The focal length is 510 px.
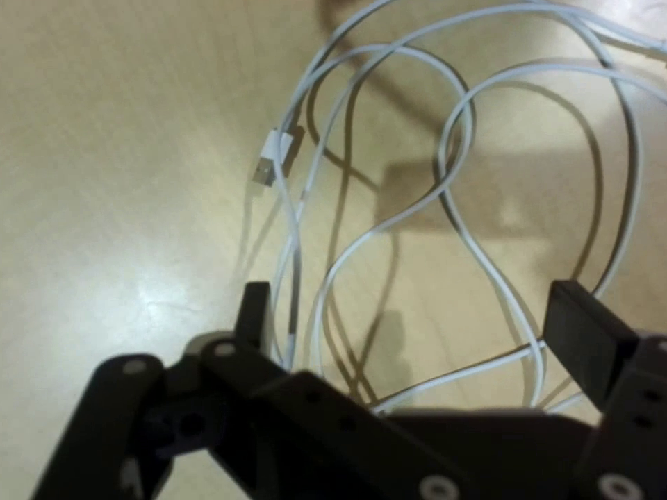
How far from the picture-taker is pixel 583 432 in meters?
0.092

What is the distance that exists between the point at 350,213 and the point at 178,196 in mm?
83

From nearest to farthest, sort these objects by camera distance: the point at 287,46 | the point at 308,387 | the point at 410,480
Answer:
the point at 410,480, the point at 308,387, the point at 287,46

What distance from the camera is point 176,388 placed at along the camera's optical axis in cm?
11.0

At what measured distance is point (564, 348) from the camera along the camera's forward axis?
15.1 centimetres

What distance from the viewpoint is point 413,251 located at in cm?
24.1

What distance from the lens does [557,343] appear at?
0.156 m

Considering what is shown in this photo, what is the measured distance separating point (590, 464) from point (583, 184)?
0.613 ft

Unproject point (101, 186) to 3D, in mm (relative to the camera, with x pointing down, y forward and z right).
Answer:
(-31, 242, -112)

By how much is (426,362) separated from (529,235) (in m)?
0.077

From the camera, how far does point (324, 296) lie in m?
0.246

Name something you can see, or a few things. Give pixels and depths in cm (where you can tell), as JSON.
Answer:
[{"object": "table", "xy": [43, 194], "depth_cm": 24.3}, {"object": "cable", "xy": [442, 185]}]

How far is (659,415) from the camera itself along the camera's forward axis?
88 mm

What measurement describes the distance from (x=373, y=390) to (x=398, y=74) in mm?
150

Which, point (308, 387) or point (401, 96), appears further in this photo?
point (401, 96)

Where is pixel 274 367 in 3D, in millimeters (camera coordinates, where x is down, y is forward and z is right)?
(25, 109, -13)

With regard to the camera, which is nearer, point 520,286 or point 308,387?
point 308,387

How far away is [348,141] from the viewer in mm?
235
